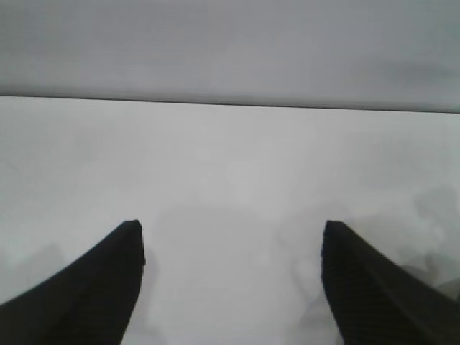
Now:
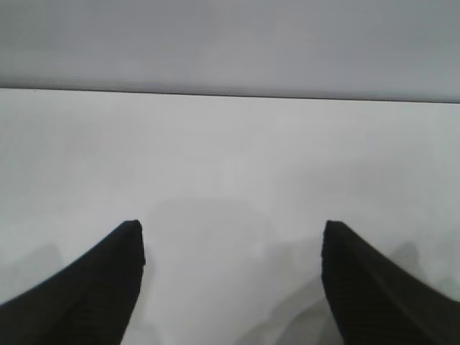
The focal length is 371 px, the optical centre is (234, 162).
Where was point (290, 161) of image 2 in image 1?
[291, 166]
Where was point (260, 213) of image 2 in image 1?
[262, 218]
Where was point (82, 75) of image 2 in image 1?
[86, 84]
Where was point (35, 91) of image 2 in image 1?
[41, 99]
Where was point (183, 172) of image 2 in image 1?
[186, 177]
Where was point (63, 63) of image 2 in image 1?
[68, 72]
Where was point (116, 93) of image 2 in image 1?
[119, 100]
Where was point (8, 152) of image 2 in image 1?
[15, 159]
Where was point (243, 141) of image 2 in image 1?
[245, 147]
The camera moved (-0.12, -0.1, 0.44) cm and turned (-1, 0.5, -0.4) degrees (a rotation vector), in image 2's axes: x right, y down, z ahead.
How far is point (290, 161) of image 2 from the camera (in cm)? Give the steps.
In image 1: (291, 166)
Lens distortion: small
Without the rotation = (291, 166) rotated by (1, -0.5, 0.4) degrees = (288, 160)
Shift in x = 288 − 290 = -2 px, too small to triangulate
Depth ≈ 38.8 cm
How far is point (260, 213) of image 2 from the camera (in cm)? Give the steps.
In image 1: (262, 218)
Lens distortion: small
Without the rotation = (262, 218) rotated by (1, -0.5, 0.4) degrees = (258, 212)
Shift in x = 258 − 260 = -2 px, too small to triangulate
Depth ≈ 34.1 cm
